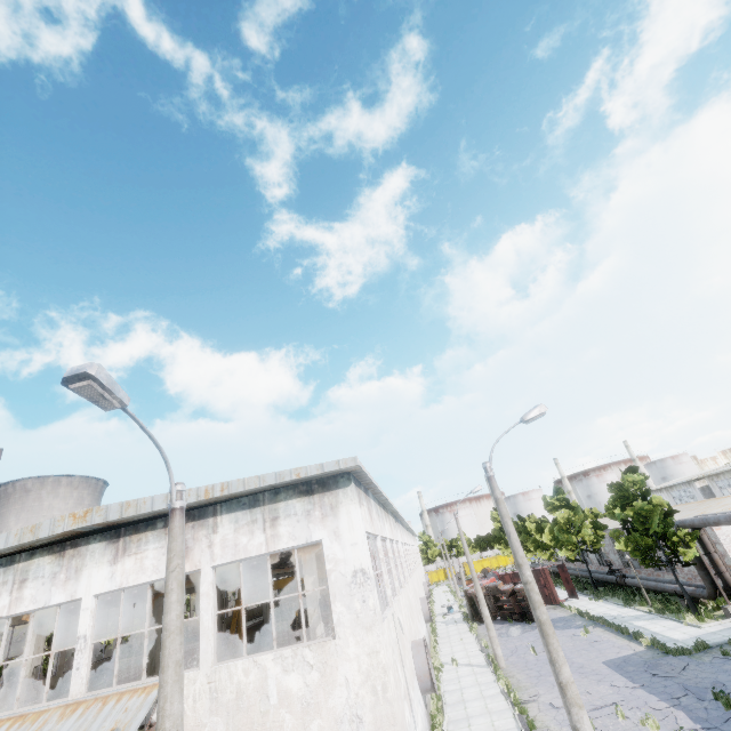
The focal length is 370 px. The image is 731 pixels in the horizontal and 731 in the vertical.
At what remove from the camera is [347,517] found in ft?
38.9

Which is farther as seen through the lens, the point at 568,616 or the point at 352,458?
the point at 568,616

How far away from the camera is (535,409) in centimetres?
1166

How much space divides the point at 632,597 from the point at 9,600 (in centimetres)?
4095

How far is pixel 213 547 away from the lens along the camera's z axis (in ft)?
39.7

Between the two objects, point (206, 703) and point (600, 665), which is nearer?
point (206, 703)

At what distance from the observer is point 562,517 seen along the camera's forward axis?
3762 centimetres

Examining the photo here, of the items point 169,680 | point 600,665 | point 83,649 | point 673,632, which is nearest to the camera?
point 169,680

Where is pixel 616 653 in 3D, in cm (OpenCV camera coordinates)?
(1378, 1586, 2009)

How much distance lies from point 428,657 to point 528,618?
60.5 feet

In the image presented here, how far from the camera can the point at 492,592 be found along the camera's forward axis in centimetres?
3428

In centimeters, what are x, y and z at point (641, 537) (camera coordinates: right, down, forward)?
(1847, 1151, 2447)

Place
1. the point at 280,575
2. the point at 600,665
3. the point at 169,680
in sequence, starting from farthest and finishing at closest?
the point at 280,575 → the point at 600,665 → the point at 169,680

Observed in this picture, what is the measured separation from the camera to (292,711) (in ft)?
32.4

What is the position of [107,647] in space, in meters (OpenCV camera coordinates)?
(-23.03, 25.18, 32.69)

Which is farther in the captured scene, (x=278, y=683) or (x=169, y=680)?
(x=278, y=683)

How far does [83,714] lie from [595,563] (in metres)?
52.0

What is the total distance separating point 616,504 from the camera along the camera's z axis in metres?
25.9

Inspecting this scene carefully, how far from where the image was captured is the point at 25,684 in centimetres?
1495

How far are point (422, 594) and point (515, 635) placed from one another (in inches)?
520

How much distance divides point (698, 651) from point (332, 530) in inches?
794

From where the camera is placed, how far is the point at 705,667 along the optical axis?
53.4 feet

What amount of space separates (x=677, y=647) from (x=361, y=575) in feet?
61.4
